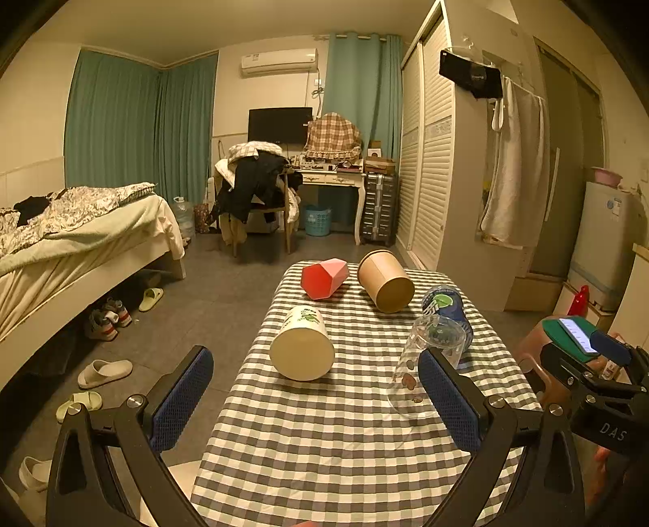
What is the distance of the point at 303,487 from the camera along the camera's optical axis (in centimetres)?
15.4

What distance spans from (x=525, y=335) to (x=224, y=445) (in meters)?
1.661

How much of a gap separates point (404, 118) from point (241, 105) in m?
1.912

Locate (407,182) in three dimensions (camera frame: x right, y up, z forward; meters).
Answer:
(0.873, 0.896, 2.131)

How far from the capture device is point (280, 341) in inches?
10.18

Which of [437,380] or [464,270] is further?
[464,270]

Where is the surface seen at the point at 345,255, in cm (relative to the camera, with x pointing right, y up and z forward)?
(26.1, 19.0, 217.7)

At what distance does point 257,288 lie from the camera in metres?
1.565

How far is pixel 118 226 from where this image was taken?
91.1 cm

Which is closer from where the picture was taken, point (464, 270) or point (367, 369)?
point (367, 369)

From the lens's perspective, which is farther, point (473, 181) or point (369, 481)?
point (473, 181)

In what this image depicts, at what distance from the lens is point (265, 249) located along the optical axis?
7.303 ft

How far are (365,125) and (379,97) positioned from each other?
40.7cm

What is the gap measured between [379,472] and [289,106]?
10.145 feet

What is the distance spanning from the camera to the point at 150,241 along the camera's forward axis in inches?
48.27

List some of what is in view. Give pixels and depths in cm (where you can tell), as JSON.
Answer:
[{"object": "wardrobe", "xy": [430, 162], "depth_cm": 154.4}, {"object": "bed", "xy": [61, 251]}, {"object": "blue cup", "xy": [446, 308], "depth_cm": 31.1}, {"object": "brown paper cup", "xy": [385, 282], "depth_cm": 38.9}, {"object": "pink faceted cup", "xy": [325, 278], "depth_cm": 42.8}, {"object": "clear glass cup", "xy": [409, 368]}]

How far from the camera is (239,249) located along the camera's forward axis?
2.192m

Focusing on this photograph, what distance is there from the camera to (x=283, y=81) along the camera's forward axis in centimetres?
224.4
